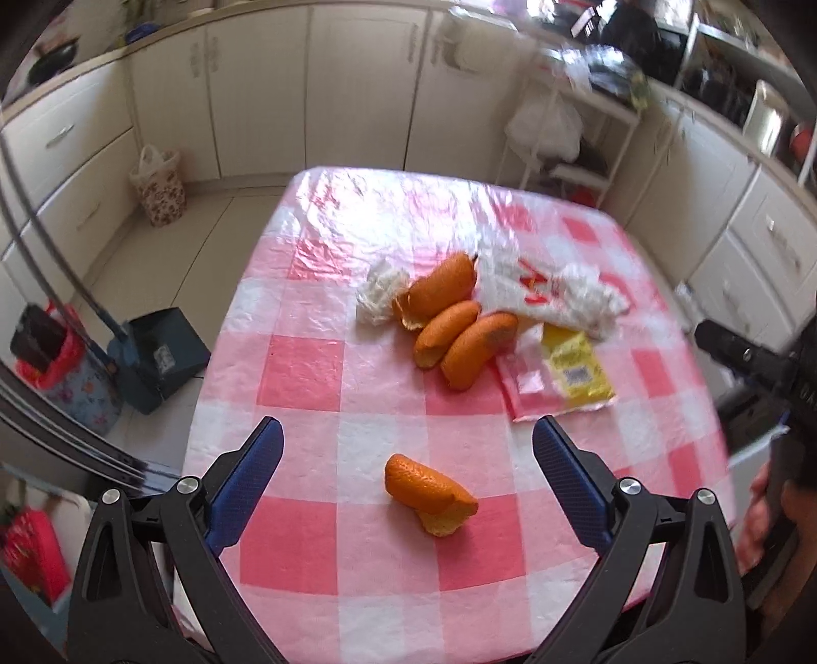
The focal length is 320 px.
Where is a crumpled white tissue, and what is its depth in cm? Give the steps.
Pixel: (379, 297)
Opposite edges: (361, 283), (395, 300)
Apparent span = √((395 - 361)² + (300 - 283)²) = 38 px
True span ≈ 3.0 cm
Distance from the camera = focal length · true span / apparent span = 320 · 3.0 / 38 = 25.3 cm
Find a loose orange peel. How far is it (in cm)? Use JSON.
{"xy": [429, 492], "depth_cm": 14.6}
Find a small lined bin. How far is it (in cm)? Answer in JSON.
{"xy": [156, 184], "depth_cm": 76.3}
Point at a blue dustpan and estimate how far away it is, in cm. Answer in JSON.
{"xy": [159, 358], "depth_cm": 59.7}
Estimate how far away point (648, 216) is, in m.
0.736
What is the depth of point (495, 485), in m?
0.173
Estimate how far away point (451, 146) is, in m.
0.971
